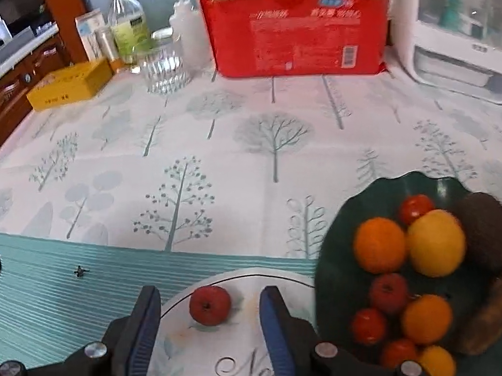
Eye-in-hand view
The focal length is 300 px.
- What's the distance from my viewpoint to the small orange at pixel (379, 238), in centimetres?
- Estimated at 19.8 centimetres.
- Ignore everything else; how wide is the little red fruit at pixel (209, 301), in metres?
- That'd be about 0.031 metres.
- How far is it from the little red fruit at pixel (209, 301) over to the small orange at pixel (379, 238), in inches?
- Somewhere around 5.4 inches.
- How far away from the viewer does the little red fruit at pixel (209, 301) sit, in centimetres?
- About 21.2 centimetres from the camera.
